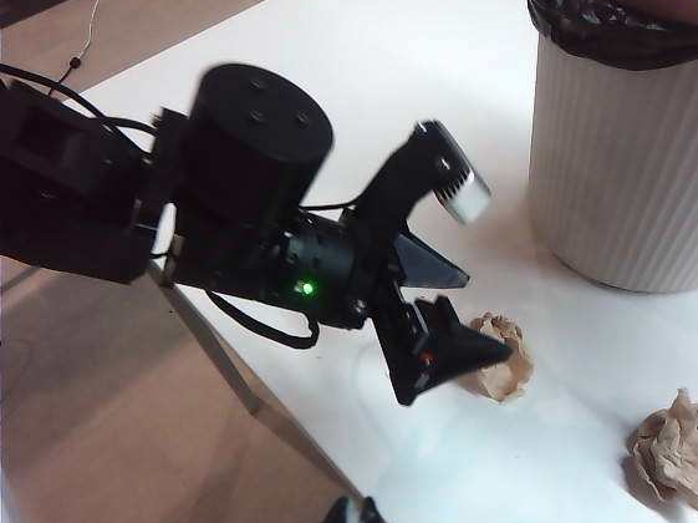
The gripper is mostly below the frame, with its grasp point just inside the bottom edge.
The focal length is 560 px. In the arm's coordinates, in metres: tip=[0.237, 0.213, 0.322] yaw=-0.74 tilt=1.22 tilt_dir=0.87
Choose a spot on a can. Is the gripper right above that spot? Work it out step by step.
Can: at (658, 166)
Spot straight below the gripper: below the picture
Error right in the picture ≈ 0.144 m
Error up in the picture ≈ 0.244 m
Picture right, in the arm's axes = (cos(yaw), sin(yaw)) = (cos(-0.74), sin(-0.74)) = (0.738, -0.674)
Picture up, in the arm's axes = (-sin(yaw), cos(yaw)) = (0.674, 0.738)
Move = error right × picture right + error up × picture up = 0.144 × (0.738, -0.674) + 0.244 × (0.674, 0.738) = (0.271, 0.083) m
New position = tip + move = (0.237, 0.213) + (0.271, 0.083) = (0.508, 0.296) m
Length of the move = √(0.271² + 0.083²) = 0.283 m
Lined up (within 0.02 m)? 0.283 ≥ 0.02, so no
